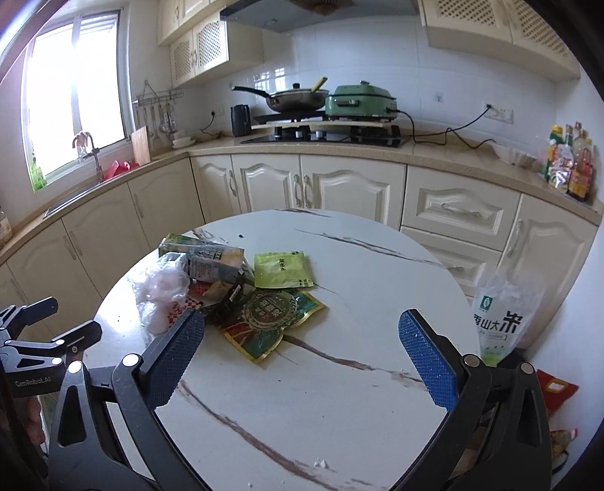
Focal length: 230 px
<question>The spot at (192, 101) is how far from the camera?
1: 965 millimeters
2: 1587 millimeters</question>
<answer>2</answer>
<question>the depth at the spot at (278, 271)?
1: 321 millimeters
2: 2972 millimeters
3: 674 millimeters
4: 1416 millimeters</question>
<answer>1</answer>
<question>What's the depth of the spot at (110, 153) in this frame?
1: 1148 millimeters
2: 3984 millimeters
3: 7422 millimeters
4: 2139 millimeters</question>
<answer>1</answer>
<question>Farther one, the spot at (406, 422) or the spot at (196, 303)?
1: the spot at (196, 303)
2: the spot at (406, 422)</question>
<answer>1</answer>
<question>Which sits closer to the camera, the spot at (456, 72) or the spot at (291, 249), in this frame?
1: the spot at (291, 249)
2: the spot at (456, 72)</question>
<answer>1</answer>
